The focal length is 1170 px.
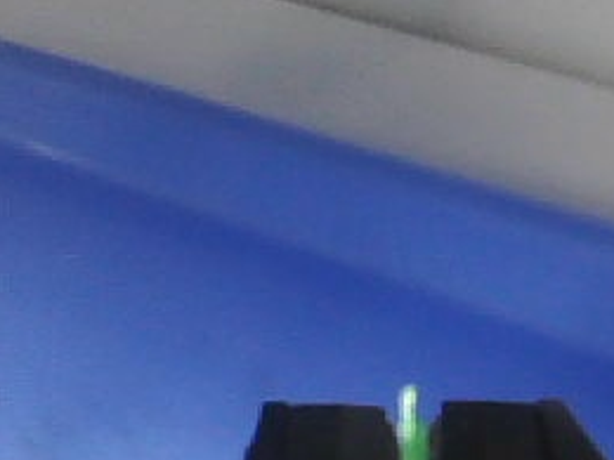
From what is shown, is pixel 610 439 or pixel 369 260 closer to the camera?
pixel 610 439

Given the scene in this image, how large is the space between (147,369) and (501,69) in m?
0.213

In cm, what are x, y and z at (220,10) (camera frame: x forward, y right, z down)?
(53.0, -3.9, -10.0)

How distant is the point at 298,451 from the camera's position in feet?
0.351

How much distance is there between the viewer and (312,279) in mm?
367

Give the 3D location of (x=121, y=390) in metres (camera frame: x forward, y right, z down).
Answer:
(0.333, -0.051, 0.045)

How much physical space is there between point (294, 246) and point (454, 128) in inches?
3.81

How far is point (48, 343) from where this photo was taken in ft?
1.147

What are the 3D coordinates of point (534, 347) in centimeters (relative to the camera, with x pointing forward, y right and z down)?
(33.7, 6.6, 3.5)

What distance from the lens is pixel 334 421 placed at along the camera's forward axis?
0.110 meters

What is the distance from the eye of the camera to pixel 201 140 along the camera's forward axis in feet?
1.290

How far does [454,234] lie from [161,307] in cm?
9.1

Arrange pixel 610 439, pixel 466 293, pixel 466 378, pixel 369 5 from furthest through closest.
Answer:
pixel 369 5
pixel 466 293
pixel 466 378
pixel 610 439

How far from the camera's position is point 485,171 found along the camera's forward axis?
41.7 cm

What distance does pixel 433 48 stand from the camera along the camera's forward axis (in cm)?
49.2

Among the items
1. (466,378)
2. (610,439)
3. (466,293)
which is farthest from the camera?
(466,293)

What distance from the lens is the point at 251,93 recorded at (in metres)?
0.468

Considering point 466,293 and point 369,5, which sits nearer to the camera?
point 466,293

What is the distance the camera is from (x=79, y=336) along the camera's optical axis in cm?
35.2

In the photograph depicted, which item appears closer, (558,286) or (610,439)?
(610,439)

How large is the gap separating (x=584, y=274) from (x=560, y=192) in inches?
3.00

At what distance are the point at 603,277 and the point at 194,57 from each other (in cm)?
22.7

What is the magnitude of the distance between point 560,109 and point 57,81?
0.620ft
